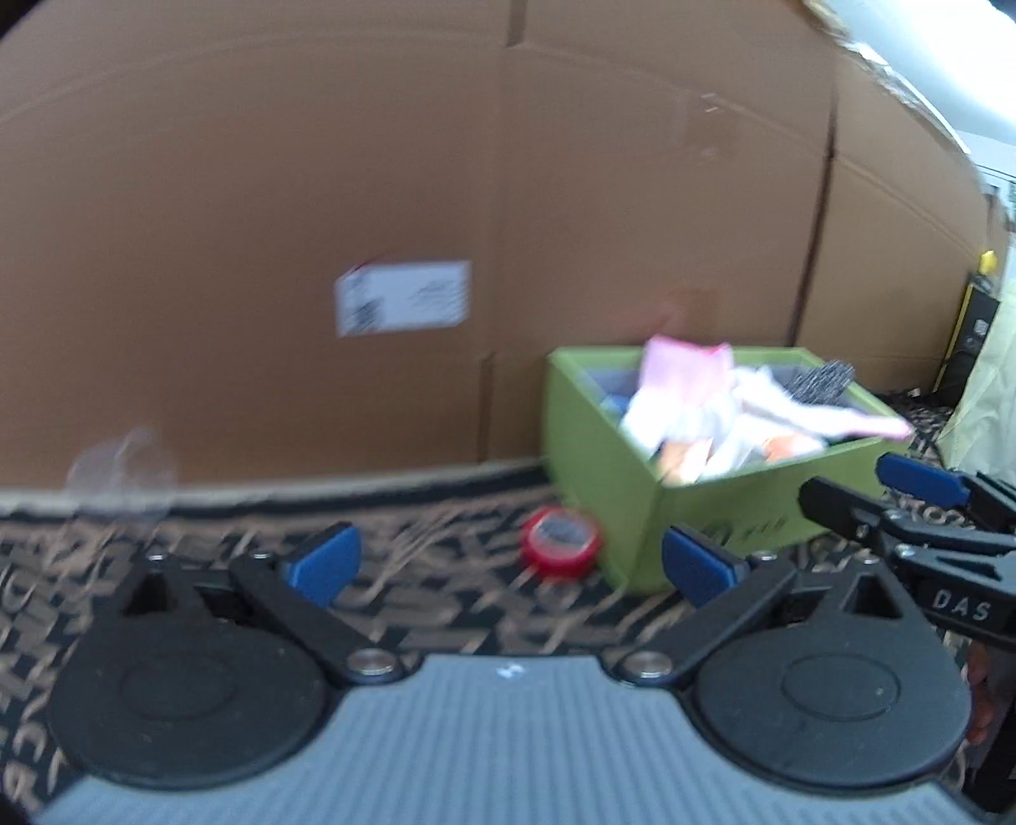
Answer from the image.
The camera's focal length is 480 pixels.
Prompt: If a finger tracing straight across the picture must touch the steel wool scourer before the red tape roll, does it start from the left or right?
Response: right

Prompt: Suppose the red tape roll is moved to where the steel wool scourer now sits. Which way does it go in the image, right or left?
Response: right

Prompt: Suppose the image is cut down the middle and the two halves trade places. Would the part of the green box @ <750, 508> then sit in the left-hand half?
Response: yes

